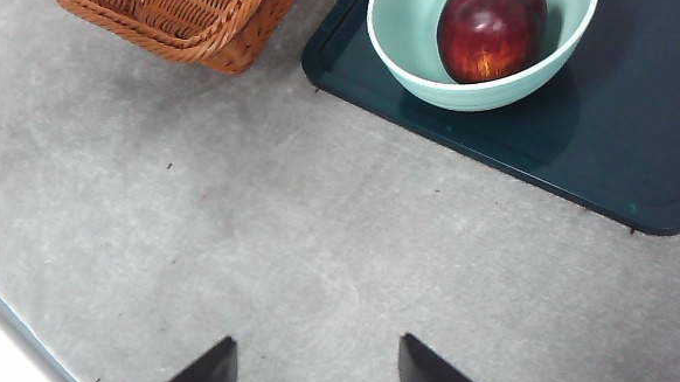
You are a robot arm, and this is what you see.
Input: If I'm the end effector, what's the offset to the plum from my fingertips?
Output: 9.3 cm to the right, then 7.1 cm up, then 19.8 cm forward
Input: The bowl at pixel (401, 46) relative to the end effector axis, up/down, as seen from the wrist camera?
Output: 5.8 cm up
Input: The bowl, relative to the gripper: left side or right side?
Output: right
Input: What is the forward (approach-axis) distance from the jaw tips to the bowl?
Output: 23.9 cm
